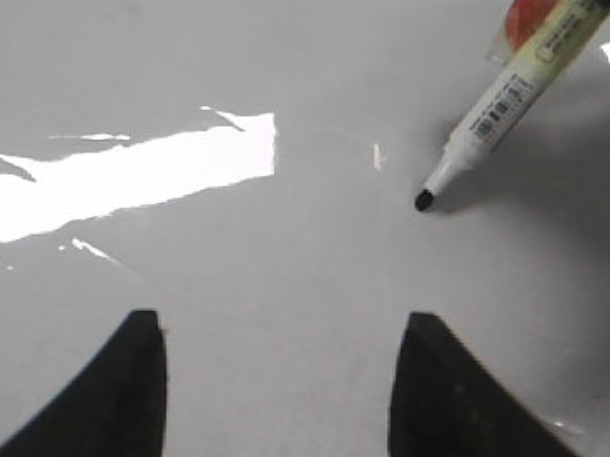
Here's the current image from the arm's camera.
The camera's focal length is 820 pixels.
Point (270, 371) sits 247 millimetres from the camera.
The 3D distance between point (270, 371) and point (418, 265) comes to 68 millimetres.
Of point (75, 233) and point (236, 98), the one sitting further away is point (236, 98).
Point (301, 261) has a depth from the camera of 266 millimetres.
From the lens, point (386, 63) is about 316 millimetres away.
